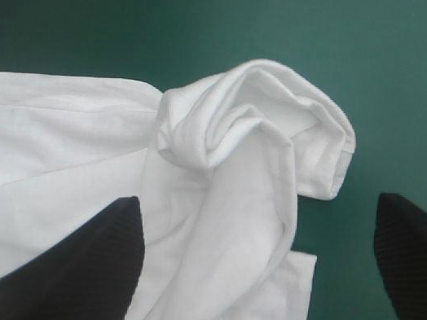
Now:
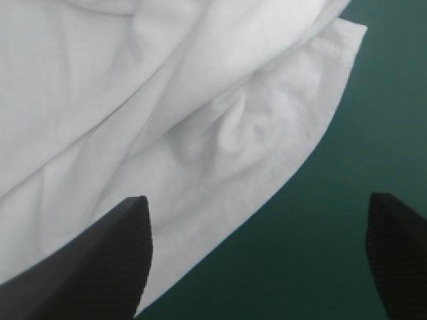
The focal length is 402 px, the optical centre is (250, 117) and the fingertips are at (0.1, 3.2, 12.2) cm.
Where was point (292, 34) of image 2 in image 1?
[252, 274]
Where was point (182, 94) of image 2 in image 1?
out of view
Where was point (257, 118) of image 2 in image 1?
out of view
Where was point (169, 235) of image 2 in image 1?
out of view
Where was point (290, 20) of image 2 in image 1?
[247, 266]
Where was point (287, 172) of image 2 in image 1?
out of view
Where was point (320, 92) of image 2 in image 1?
[288, 313]
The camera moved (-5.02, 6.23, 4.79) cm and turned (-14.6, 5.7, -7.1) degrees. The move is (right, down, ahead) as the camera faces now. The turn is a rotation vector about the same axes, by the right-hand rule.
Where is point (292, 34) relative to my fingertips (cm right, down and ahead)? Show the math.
In image 1: (252, 274)
Lens distortion: small
With the camera's turn undone = (252, 274) rotated by (14.6, -5.7, 7.1) degrees = (201, 162)
Parallax in y = 162 - 34 = 128 px
Pixels from centre = 162 - 117 = 45 px
Depth = (focal length * move down - pixels from centre * move ahead) / parallax = (402 * 6.23 - 45 * 4.79) / 128 = (2504.46 - 215.55) / 128 = 2288.91 / 128 = 17.9 cm
Right of the camera = (x - centre x) * depth / focal length = (292 - 250) * 17.9 / 402 = 1.9 cm
Down from the camera = (y - centre y) * depth / focal length = (34 - 117) * 17.9 / 402 = -3.7 cm
From the fingertips = (right, down, depth) - fingertips = (1.9, -3.7, 17.9) - (0.1, 3.2, 12.2) = (1.8, -6.9, 5.7) cm
Is that point where the fingertips would close? no
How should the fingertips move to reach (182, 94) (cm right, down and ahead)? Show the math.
In image 1: out of view, so can't triangulate
Depth by eye ≈ 19.0 cm
Right of the camera = (x - centre x) * depth / focal length = (182 - 250) * 19.0 / 402 = -3.2 cm
Down from the camera = (y - centre y) * depth / focal length = (94 - 117) * 19.0 / 402 = -1.1 cm
From the fingertips = (right, down, depth) - fingertips = (-3.2, -1.1, 19.0) - (0.1, 3.2, 12.2) = (-3.3, -4.3, 6.8) cm
Is that point where the fingertips would close? no
